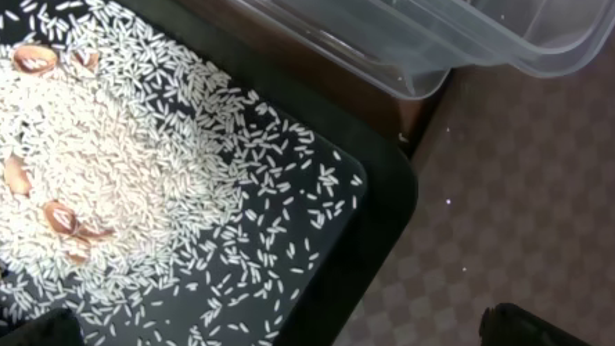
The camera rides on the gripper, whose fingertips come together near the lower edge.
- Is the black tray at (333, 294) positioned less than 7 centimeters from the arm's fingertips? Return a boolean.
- false
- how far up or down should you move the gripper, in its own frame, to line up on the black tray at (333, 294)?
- down: 8.8 centimeters
